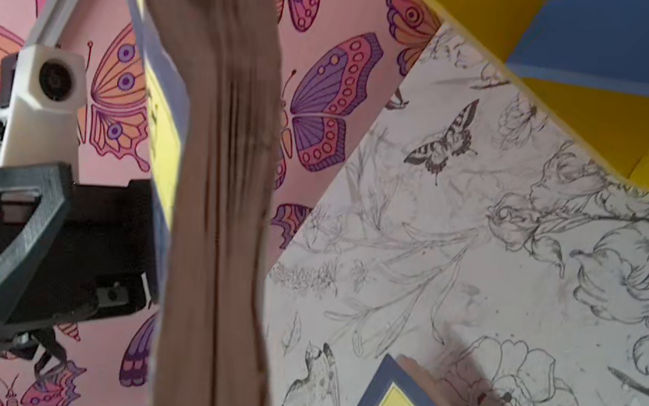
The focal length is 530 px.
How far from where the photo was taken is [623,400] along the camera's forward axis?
13.87 inches

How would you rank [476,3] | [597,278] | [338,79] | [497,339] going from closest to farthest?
[476,3] < [597,278] < [497,339] < [338,79]

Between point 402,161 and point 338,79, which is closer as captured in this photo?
point 402,161

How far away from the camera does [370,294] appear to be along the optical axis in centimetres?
55.1

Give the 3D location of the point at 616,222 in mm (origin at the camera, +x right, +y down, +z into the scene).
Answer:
(190, 13, 409)

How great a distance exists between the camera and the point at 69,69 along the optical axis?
262 millimetres

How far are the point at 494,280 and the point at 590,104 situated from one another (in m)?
0.15

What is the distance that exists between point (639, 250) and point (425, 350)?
0.17 m

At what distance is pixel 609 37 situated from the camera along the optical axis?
289 mm

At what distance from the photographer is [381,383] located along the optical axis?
42.0 cm

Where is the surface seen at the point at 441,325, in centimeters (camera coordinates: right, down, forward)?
(9.1, 9.6, 47.1)

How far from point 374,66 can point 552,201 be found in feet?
1.17

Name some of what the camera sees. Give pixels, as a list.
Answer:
- page block [216, 283]

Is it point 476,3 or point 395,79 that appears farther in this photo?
point 395,79

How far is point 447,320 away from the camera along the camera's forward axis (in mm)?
468

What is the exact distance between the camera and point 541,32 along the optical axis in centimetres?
32.5

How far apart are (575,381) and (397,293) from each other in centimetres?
17.6

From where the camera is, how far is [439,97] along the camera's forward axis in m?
0.62
